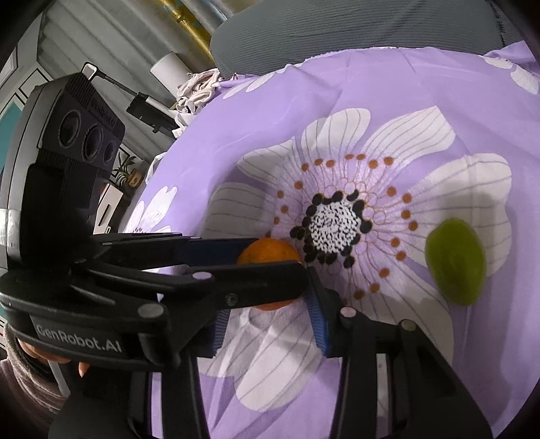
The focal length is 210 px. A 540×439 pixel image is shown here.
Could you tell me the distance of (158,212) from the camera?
0.912 feet

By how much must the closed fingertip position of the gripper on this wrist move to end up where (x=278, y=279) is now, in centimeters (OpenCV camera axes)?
(0.2, -1.2, -4.6)

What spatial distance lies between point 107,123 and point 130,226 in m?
0.300

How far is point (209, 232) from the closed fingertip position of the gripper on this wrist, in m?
0.059

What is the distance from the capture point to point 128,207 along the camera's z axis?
1.688 m

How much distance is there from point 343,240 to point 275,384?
0.325ft

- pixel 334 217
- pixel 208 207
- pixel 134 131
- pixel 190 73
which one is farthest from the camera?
pixel 134 131

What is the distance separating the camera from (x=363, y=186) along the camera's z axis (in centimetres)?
11.3

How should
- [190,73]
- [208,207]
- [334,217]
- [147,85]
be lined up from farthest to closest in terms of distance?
[147,85]
[190,73]
[208,207]
[334,217]

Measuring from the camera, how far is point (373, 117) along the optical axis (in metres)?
0.143

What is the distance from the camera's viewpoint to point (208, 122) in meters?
0.365

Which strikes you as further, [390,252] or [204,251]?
[204,251]

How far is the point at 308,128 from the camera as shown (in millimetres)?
160

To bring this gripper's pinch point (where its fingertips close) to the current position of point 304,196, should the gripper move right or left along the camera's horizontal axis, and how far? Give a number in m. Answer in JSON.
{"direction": "right", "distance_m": 0.021}

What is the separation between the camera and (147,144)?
67.55 inches

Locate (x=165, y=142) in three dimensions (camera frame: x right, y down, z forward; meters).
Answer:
(-0.978, -0.730, 1.654)

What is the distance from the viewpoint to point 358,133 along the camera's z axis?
0.134 m

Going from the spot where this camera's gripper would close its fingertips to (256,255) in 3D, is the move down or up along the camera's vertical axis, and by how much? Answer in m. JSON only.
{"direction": "up", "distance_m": 0.018}

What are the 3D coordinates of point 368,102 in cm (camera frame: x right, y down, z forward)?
(9.6, -11.7, 16.3)

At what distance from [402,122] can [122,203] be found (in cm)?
219.2

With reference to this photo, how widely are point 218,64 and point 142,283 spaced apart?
641 mm

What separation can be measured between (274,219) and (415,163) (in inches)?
3.94

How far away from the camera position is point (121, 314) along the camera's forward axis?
35mm

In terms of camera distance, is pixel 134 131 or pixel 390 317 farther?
pixel 134 131

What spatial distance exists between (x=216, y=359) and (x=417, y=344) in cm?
12.1

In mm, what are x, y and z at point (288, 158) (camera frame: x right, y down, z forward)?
(13, -45, 146)

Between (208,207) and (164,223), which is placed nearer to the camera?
(208,207)
